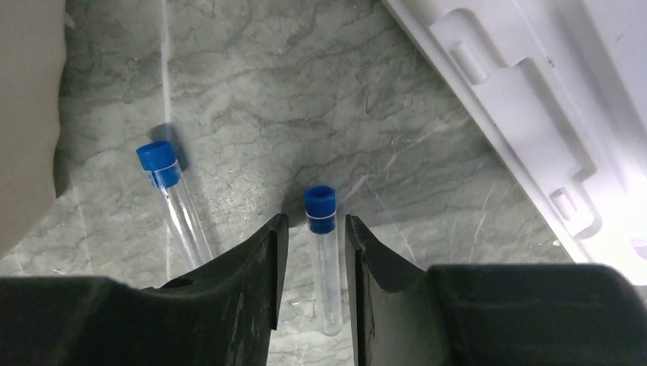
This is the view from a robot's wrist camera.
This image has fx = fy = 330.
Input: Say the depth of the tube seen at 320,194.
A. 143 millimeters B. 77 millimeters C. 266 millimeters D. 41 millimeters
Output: A.
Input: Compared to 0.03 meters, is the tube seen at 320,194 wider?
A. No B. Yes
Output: A.
